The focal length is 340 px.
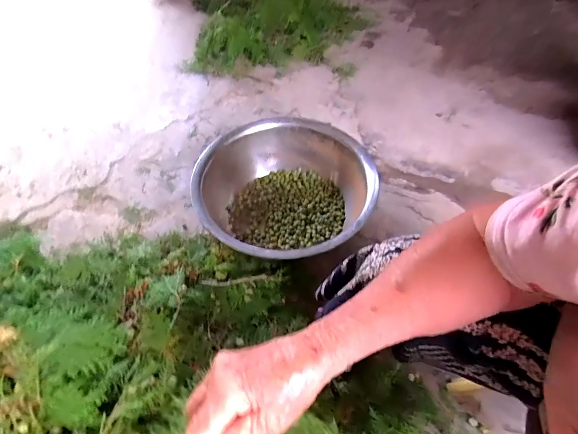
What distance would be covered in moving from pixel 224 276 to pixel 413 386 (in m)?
0.44

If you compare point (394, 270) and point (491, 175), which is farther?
point (491, 175)

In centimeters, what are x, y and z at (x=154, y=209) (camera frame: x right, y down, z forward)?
(-38.8, -2.0, 96.5)

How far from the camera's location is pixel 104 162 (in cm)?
108.5

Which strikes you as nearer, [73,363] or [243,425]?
[243,425]

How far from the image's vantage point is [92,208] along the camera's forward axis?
38.86 inches

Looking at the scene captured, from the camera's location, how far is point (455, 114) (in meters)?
1.13

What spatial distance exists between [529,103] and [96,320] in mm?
1480

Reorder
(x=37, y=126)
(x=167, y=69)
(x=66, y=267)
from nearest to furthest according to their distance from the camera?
(x=66, y=267)
(x=37, y=126)
(x=167, y=69)

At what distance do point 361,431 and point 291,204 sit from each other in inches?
21.57

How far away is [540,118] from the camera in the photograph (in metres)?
1.18

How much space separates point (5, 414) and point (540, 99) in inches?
64.98

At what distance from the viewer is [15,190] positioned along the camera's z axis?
3.415ft

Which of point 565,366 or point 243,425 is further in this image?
point 565,366

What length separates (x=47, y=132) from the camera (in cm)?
117.1

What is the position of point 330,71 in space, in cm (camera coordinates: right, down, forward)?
(16.6, -58.1, 136.6)

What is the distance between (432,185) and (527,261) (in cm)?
76.5

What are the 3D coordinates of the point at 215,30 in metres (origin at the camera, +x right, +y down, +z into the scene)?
(-0.279, -0.707, 1.282)

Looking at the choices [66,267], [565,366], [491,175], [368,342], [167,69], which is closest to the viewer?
[368,342]

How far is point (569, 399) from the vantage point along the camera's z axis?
0.29m

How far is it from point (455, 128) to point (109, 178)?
1.11 meters

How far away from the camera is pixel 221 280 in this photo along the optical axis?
71.1 centimetres

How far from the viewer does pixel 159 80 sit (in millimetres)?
1326
